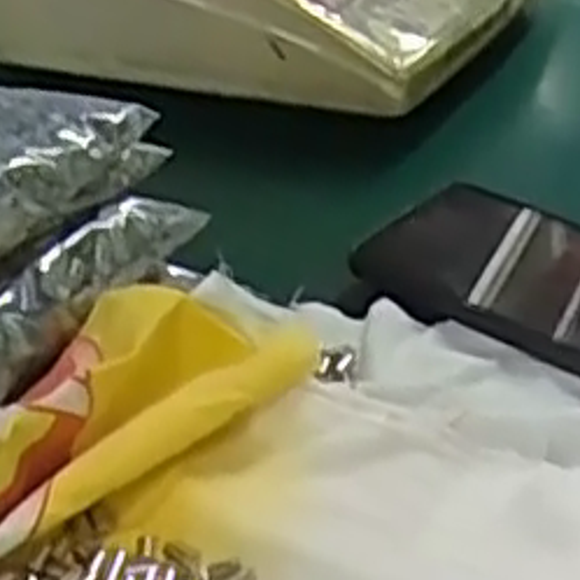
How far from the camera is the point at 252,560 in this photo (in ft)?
1.338

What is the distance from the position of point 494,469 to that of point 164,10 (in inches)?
13.55

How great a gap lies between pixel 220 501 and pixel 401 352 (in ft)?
0.359

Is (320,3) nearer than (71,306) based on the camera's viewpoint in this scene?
No

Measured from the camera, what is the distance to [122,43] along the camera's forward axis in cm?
71.2

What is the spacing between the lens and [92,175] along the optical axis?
481mm

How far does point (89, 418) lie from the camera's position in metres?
0.430

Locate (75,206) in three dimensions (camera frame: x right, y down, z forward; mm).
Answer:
(-78, -31, 488)

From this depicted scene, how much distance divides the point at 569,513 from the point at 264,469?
0.101 metres

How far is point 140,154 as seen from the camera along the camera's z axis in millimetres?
516

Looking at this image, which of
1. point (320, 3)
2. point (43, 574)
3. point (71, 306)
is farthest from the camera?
point (320, 3)

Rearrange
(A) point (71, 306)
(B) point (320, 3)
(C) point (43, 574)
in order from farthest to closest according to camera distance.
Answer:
(B) point (320, 3) > (A) point (71, 306) > (C) point (43, 574)

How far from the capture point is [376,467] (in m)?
0.440

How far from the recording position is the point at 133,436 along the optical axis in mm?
425

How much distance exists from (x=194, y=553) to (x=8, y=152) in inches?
6.03

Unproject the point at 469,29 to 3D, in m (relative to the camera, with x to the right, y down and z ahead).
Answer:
(0.094, -0.137, 0.692)

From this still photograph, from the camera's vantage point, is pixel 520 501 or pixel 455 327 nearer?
pixel 520 501

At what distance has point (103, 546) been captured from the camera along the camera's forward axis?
425 millimetres

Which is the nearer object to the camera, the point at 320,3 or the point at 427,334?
the point at 427,334

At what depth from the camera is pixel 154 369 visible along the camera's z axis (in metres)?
0.450

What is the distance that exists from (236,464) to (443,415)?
0.072 metres

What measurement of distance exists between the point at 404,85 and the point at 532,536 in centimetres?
29.0

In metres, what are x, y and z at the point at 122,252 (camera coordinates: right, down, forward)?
(-0.061, -0.014, 0.489)
